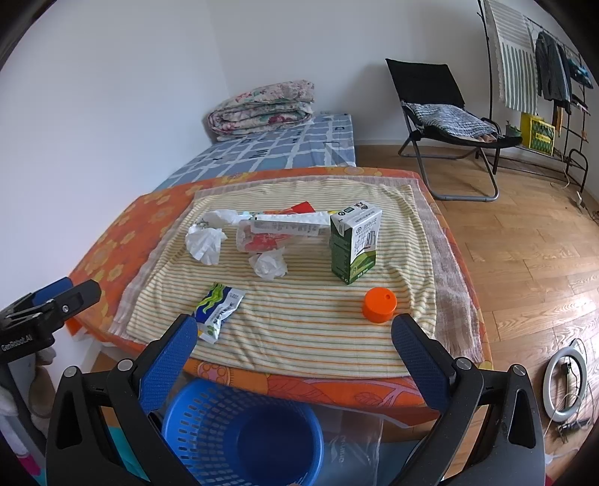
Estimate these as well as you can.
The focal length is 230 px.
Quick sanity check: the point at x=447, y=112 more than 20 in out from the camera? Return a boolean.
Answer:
True
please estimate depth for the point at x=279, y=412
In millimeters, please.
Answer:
433
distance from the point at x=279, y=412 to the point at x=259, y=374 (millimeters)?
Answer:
279
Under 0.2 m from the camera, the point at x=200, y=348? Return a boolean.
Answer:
False
